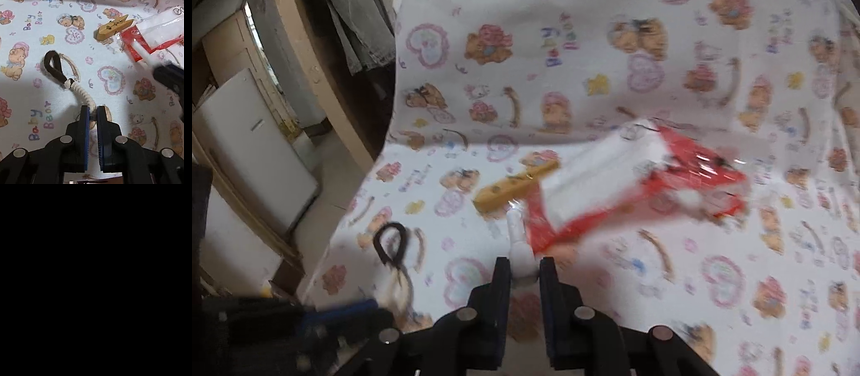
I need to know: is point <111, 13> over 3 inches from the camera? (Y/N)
Y.
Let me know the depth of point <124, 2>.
About 8.1 inches.
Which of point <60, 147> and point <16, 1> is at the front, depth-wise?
Point <60, 147>.
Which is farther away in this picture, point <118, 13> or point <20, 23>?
Point <118, 13>.
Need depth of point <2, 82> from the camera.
About 5.3 inches.
